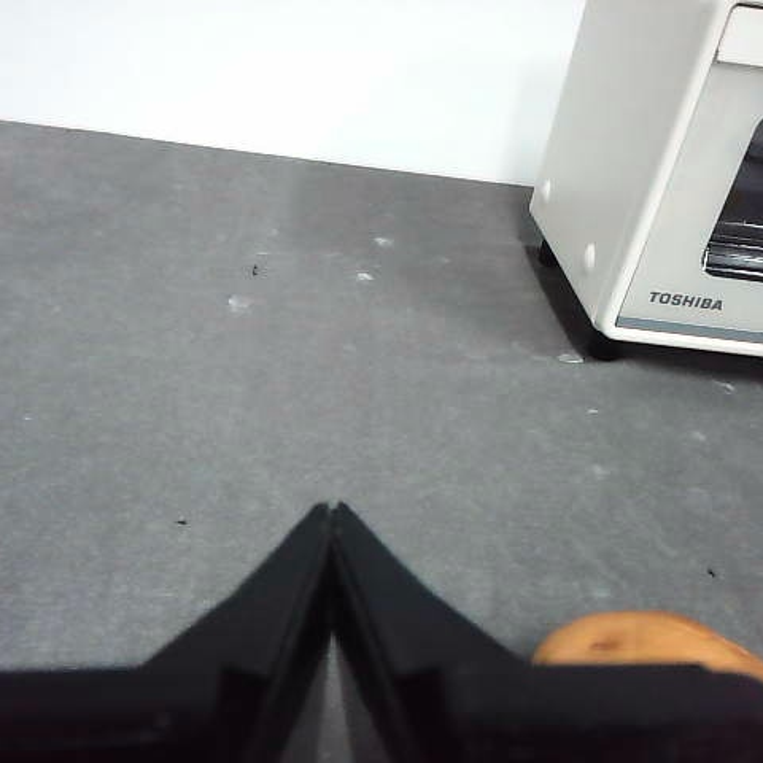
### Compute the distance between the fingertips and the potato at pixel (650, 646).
roughly 0.133 meters

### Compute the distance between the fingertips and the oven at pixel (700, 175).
roughly 0.328 meters

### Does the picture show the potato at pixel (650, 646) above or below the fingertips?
below

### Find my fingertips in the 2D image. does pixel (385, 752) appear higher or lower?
lower

